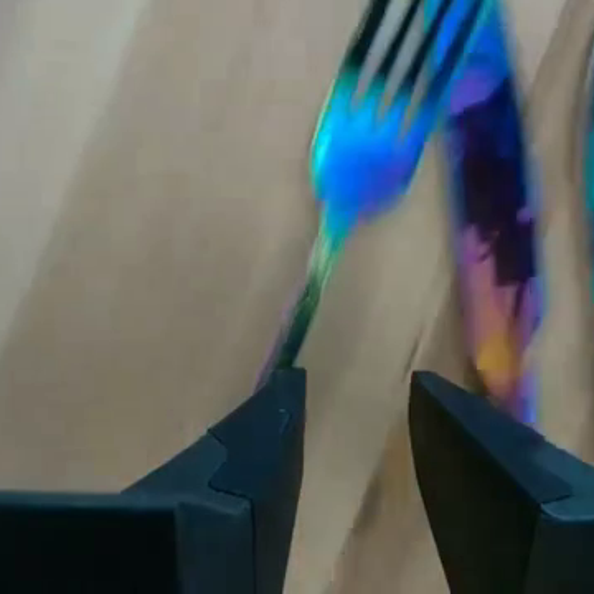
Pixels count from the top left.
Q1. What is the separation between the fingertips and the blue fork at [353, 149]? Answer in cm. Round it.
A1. 5 cm

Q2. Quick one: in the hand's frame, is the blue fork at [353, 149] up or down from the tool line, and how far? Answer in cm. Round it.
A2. up: 5 cm

